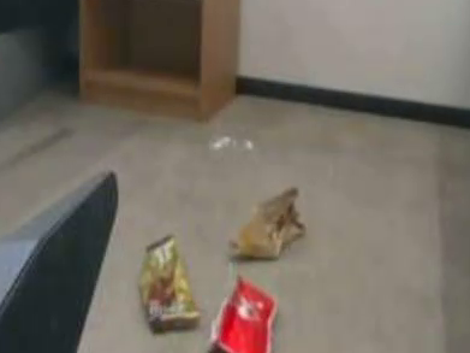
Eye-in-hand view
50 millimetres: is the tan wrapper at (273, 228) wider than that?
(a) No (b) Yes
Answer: (b)
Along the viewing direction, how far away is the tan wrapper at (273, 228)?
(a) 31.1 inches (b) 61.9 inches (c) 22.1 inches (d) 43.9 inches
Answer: (d)
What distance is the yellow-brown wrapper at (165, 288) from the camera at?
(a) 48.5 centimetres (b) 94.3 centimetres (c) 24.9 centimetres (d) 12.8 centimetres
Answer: (b)
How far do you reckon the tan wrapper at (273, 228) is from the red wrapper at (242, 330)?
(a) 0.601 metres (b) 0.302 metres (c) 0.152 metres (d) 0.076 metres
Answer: (b)
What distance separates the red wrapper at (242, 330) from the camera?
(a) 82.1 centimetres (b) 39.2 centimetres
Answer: (a)
